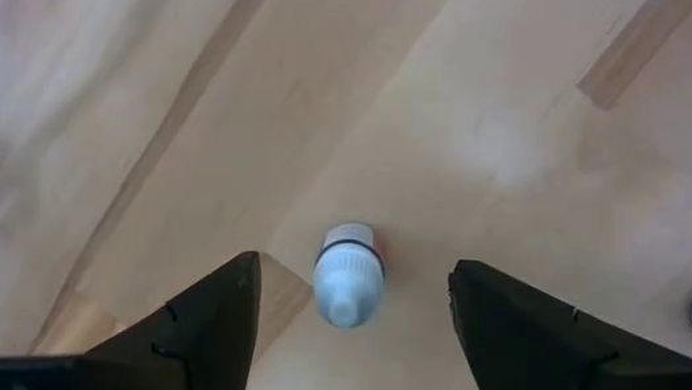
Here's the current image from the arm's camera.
Which has the larger depth value, the point at 400,357 or the point @ 347,274?
the point at 400,357
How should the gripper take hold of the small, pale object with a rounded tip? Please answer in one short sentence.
Close the two fingers gently around its sides.
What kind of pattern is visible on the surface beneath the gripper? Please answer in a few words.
Light wood grain
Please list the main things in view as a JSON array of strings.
["small pale bottle-like object", "wooden surface", "two black gripper fingers"]
